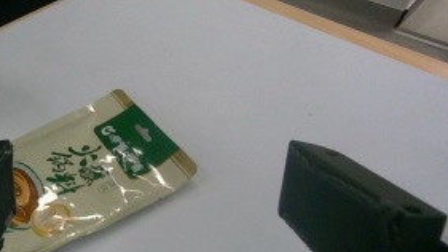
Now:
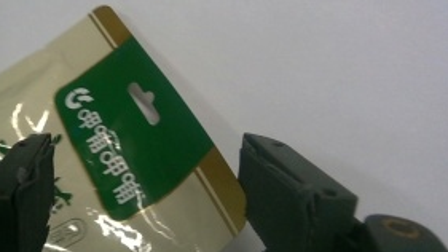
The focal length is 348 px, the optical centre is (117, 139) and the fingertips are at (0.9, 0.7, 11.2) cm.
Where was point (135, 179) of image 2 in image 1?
[140, 162]
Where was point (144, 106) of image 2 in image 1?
[143, 134]
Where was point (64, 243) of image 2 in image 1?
[108, 189]
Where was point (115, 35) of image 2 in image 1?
[125, 103]
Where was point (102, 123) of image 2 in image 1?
[122, 140]
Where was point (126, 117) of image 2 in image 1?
[134, 138]
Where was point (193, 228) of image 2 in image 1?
[169, 179]
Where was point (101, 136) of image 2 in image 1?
[122, 145]
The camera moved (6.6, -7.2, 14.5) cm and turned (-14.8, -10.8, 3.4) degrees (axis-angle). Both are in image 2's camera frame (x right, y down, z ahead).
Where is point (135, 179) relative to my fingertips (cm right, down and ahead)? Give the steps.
Same point in image 1: (140, 162)
Lens distortion: small
Without the rotation = (140, 162) rotated by (14.8, 10.8, -3.4) degrees = (208, 67)
Parallax in y = 67 - 179 = -112 px
Pixels from centre = 67 - 139 = -72 px
Depth = (focal length * move down - pixels from centre * move ahead) / parallax = (348 * (-7.2) - (-72) * 14.5) / (-112) = (-2505.6 - (-1044)) / (-112) = -1461.6 / (-112) = 13.0 cm
Right of the camera = (x - centre x) * depth / focal length = (135 - 117) * 13.0 / 348 = 0.7 cm
Down from the camera = (y - centre y) * depth / focal length = (179 - 139) * 13.0 / 348 = 1.5 cm
From the fingertips = (right, down, depth) - fingertips = (0.7, 1.5, 13.0) - (0.9, 0.7, 11.2) = (-0.2, 0.8, 1.8) cm
Between the fingers? no
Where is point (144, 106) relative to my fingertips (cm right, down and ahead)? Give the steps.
Same point in image 1: (143, 134)
Lens distortion: small
Without the rotation = (143, 134) rotated by (14.8, 10.8, -3.4) degrees = (210, 36)
Parallax in y = 36 - 106 = -70 px
Pixels from centre = 36 - 139 = -103 px
Depth = (focal length * move down - pixels from centre * move ahead) / parallax = (348 * (-7.2) - (-103) * 14.5) / (-70) = (-2505.6 - (-1493.5)) / (-70) = -1012.1 / (-70) = 14.5 cm
Right of the camera = (x - centre x) * depth / focal length = (144 - 117) * 14.5 / 348 = 1.1 cm
Down from the camera = (y - centre y) * depth / focal length = (106 - 139) * 14.5 / 348 = -1.4 cm
From the fingertips = (right, down, depth) - fingertips = (1.1, -1.4, 14.5) - (0.9, 0.7, 11.2) = (0.2, -2.1, 3.3) cm
Between the fingers? no
